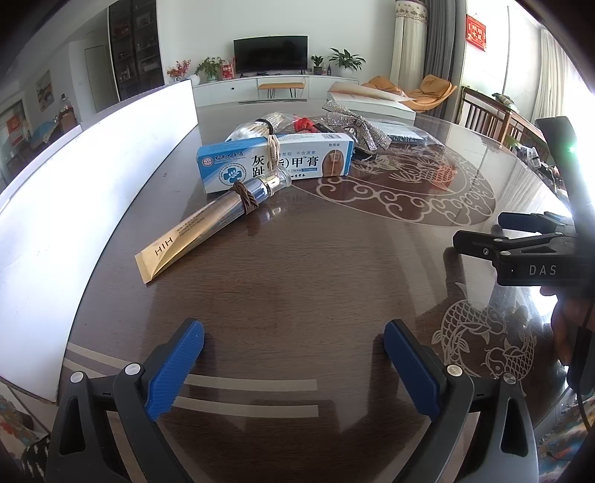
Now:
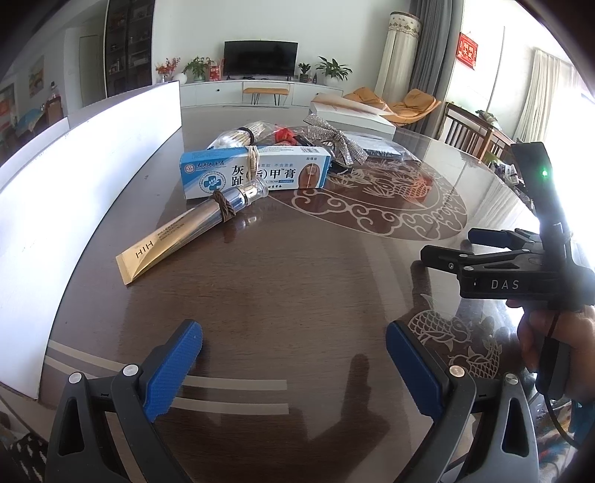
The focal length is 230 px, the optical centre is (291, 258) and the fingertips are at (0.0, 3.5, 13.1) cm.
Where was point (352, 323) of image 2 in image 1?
[385, 316]
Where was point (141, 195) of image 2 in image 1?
[160, 193]
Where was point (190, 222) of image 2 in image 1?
[211, 216]
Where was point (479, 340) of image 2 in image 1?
[514, 331]
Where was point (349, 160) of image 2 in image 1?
[373, 146]
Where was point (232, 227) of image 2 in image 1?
[255, 219]
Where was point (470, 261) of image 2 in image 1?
[506, 246]
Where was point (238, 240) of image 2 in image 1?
[263, 232]
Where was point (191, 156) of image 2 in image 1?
[209, 149]
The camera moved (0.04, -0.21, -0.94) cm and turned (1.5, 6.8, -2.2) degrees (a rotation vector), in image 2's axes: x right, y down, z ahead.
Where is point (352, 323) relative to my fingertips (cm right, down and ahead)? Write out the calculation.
In image 1: (385, 316)
Lens distortion: small
With the camera's turn undone = (385, 316) rotated by (-1.5, -6.8, 2.2) degrees = (353, 323)
Shift in x = 353 - 352 = 1 px, too small to triangulate
Depth by eye ≈ 13.9 cm
Right of the camera ≈ 3.9 cm
Down from the camera ≈ 4.2 cm
Offset = (right, down, depth) - fingertips = (3.9, 4.2, 13.9) - (0.0, 3.5, 13.1) = (3.9, 0.7, 0.8) cm
If I closed now, would that point be between the fingertips? maybe
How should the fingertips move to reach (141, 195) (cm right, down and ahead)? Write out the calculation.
In image 1: (160, 193)
Lens distortion: too large to triangulate
Depth by eye ≈ 20.4 cm
Right of the camera ≈ -16.3 cm
Down from the camera ≈ -6.8 cm
Offset = (right, down, depth) - fingertips = (-16.3, -6.8, 20.4) - (0.0, 3.5, 13.1) = (-16.3, -10.3, 7.3) cm
If I closed now, would that point be between the fingertips? no
